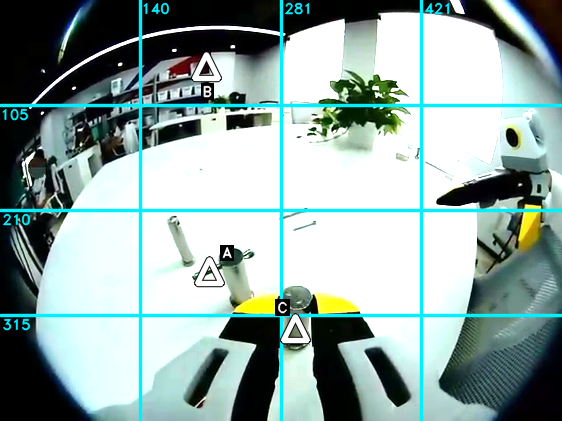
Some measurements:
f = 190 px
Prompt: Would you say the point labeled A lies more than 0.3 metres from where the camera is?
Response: No.

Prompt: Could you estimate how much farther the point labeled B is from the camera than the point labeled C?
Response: Roughly 3.284 metres.

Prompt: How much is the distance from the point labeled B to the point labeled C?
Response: Roughly 5.727 metres.

